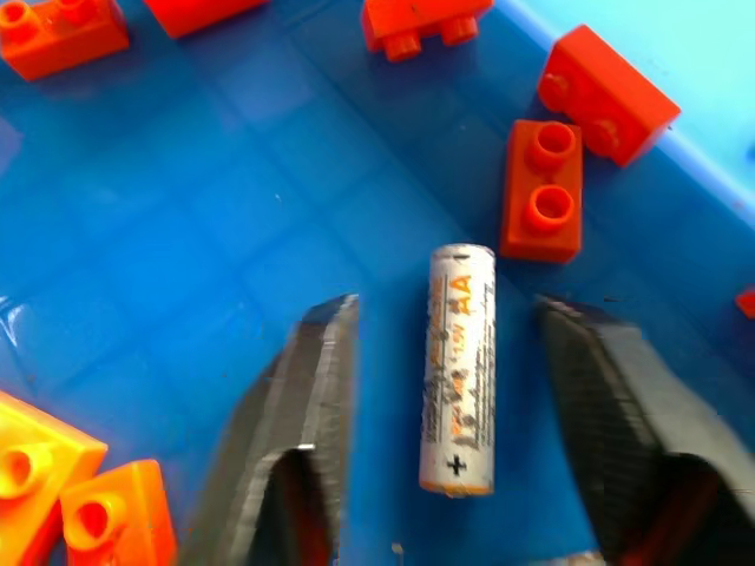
1. I'd like the real length of the silver battery, please. Use mm. A rough figure will do. Digits only.
51
2. Check whether the width of the silver battery is under 30 mm. Answer yes or no.
Yes
